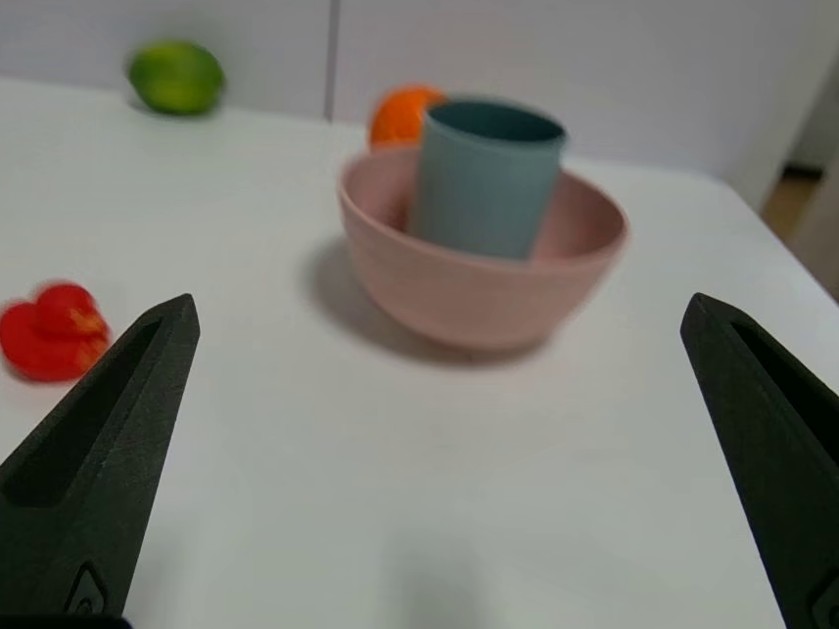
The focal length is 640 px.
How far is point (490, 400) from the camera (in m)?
0.314
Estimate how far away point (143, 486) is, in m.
0.094
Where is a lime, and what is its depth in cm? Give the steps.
Location: (175, 74)
Edge pixels: (128, 77), (224, 77)
Span in pixels = 224 - 128 = 96 px
Physical span ≈ 8.4 cm
Depth = focal length · physical span / span in pixels = 640 · 8.4 / 96 = 56.0 cm
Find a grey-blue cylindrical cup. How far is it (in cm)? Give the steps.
Location: (476, 155)
Edge pixels: (419, 163), (553, 190)
Span in pixels = √((553 - 419)² + (190 - 163)²) = 137 px
Physical span ≈ 6.6 cm
Depth = focal length · physical span / span in pixels = 640 · 6.6 / 137 = 30.8 cm
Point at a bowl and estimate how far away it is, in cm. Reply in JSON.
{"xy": [480, 302], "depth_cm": 28.6}
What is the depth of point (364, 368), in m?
0.323
